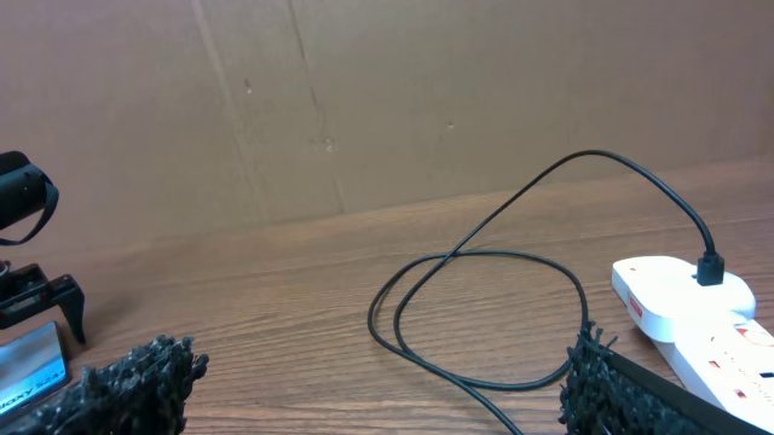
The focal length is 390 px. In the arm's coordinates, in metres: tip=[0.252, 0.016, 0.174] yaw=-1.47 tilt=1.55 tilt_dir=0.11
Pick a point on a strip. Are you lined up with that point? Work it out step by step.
Strip: at (689, 317)
Where the gripper would land if lowered vertically: below the image
Gap right in the image ≈ 0.182 m
Gap up in the image ≈ 0.139 m
Image right, in the arm's axes = (cos(yaw), sin(yaw)) = (cos(-1.47), sin(-1.47)) = (0.101, -0.995)
Image up, in the arm's axes = (-sin(yaw), cos(yaw)) = (0.995, 0.101)
Move = gap right × image right + gap up × image up = 0.182 × (0.101, -0.995) + 0.139 × (0.995, 0.101) = (0.157, -0.167) m
New position = tip + move = (0.252, 0.016) + (0.157, -0.167) = (0.409, -0.151) m
Distance to move = √(0.157² + (-0.167)²) = 0.229 m
Lined up (within 0.02 m)? 0.229 ≥ 0.02, so no
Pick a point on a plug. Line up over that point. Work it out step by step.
Plug: at (710, 268)
Where the gripper would land if lowered vertically: below the image
Gap right in the image ≈ 0.203 m
Gap up in the image ≈ 0.155 m
Image right, in the arm's axes = (cos(yaw), sin(yaw)) = (cos(-1.47), sin(-1.47)) = (0.101, -0.995)
Image up, in the arm's axes = (-sin(yaw), cos(yaw)) = (0.995, 0.101)
Move = gap right × image right + gap up × image up = 0.203 × (0.101, -0.995) + 0.155 × (0.995, 0.101) = (0.175, -0.186) m
New position = tip + move = (0.252, 0.016) + (0.175, -0.186) = (0.427, -0.170) m
Distance to move = √(0.175² + (-0.186)²) = 0.255 m
Lined up before moving (within 0.02 m)? 0.255 ≥ 0.02, so no
